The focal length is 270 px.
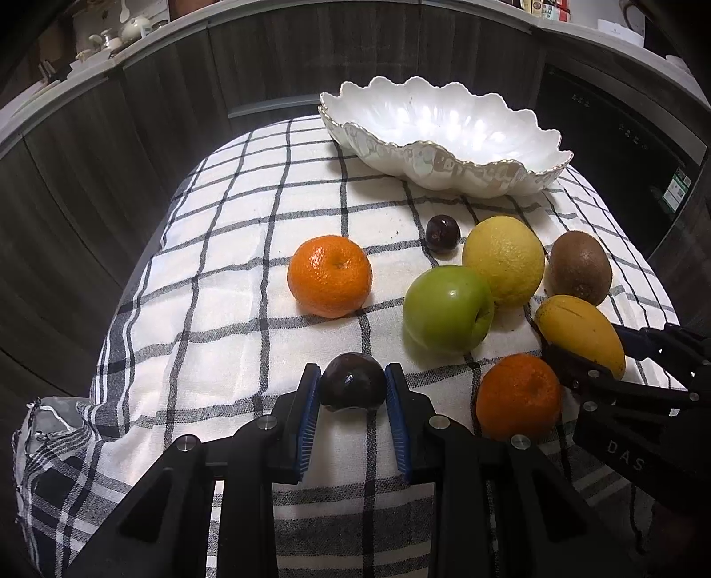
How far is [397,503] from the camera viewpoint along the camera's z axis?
102 millimetres

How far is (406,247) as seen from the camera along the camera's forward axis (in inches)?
7.80

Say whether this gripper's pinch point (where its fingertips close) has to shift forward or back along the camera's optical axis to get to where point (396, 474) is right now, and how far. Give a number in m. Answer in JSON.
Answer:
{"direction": "back", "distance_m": 0.019}

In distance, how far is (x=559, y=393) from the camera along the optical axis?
0.316ft

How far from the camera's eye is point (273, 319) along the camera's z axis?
16.3 cm

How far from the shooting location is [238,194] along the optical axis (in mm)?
246

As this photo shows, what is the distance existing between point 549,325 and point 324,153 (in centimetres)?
28.8

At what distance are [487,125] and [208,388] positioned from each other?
0.440m

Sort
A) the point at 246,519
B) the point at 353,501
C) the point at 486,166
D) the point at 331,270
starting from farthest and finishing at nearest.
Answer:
the point at 486,166 > the point at 331,270 > the point at 353,501 > the point at 246,519

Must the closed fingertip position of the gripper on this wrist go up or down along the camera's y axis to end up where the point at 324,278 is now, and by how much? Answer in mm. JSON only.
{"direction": "up", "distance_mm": 46}

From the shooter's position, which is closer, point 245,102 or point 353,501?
point 353,501

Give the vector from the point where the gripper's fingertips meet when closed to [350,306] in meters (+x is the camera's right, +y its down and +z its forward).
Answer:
(-0.001, -0.032, 0.016)

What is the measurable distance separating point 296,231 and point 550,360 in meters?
0.202

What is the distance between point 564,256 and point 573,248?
1.0cm

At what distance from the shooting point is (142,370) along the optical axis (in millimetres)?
141

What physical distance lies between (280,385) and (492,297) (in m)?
0.121

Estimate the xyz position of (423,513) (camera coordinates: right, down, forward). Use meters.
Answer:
(0.034, 0.101, 0.098)

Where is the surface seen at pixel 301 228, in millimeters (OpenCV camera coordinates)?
(-40, -59, 211)

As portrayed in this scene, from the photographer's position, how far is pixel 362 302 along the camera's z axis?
0.152 m

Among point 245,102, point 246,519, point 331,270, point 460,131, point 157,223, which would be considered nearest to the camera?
point 246,519

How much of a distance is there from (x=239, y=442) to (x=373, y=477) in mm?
77

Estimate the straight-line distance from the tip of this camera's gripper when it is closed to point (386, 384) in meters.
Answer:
0.025

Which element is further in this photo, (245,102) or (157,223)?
(157,223)

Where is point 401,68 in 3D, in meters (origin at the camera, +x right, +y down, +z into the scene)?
(0.141, -0.664, 0.558)

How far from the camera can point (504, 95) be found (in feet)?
1.897

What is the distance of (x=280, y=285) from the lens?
0.177 meters

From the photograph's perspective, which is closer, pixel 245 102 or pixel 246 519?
pixel 246 519
